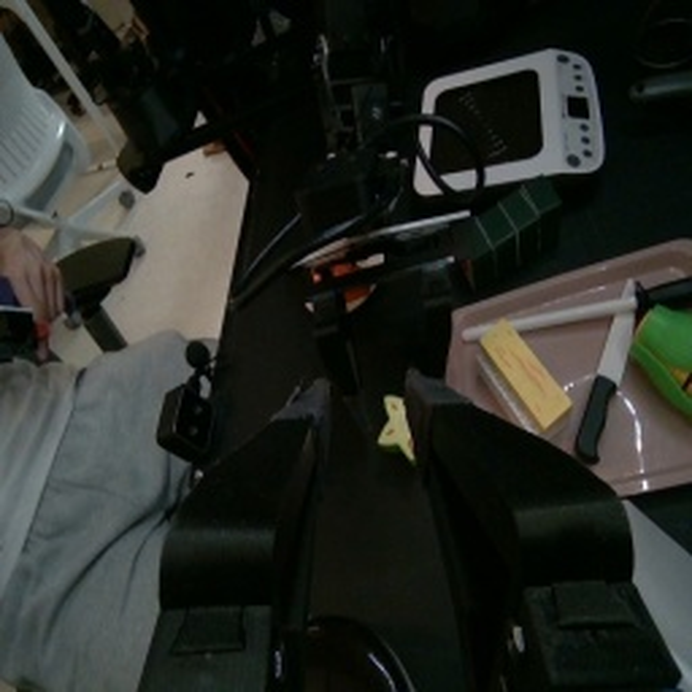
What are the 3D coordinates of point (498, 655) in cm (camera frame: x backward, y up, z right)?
(-8.7, -4.6, 3.1)

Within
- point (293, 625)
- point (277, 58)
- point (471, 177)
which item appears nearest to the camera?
point (293, 625)

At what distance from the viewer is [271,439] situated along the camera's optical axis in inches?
4.04

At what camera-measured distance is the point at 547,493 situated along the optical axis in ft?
0.251

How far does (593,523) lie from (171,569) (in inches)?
2.82

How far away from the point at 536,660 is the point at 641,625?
0.017 metres

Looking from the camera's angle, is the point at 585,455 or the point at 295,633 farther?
the point at 585,455

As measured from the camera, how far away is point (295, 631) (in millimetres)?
98

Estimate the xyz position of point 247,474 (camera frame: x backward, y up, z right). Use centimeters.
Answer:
(-8.8, -1.9, -2.0)

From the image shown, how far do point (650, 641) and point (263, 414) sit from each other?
0.466 meters

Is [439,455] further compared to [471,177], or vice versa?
[471,177]

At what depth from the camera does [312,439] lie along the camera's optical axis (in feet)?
0.364

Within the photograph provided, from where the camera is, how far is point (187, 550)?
0.234 feet

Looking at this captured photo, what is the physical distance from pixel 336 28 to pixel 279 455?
25.0 cm

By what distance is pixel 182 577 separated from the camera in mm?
70

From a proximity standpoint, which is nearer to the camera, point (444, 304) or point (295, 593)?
point (295, 593)

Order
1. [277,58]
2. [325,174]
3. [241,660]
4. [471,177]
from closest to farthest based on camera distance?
1. [241,660]
2. [325,174]
3. [471,177]
4. [277,58]

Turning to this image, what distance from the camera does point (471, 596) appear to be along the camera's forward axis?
0.103 metres

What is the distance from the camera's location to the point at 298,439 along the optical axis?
0.103 meters

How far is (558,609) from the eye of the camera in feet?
0.228

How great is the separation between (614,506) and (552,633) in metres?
0.020

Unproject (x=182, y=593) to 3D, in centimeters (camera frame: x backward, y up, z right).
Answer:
(-7.1, -3.0, -2.7)
